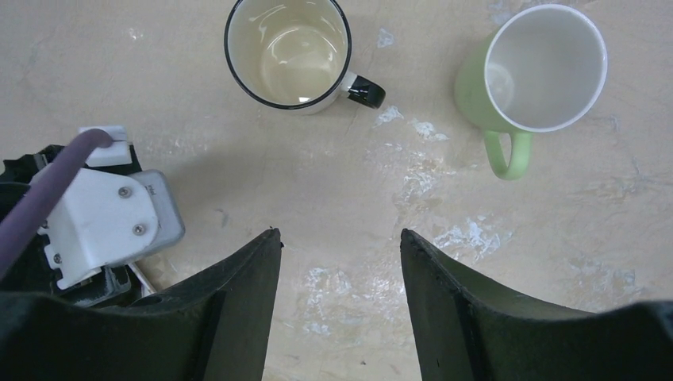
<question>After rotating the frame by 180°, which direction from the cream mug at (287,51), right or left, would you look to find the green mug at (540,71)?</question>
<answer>left</answer>
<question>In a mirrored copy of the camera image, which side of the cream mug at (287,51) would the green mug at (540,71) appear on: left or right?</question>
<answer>left</answer>
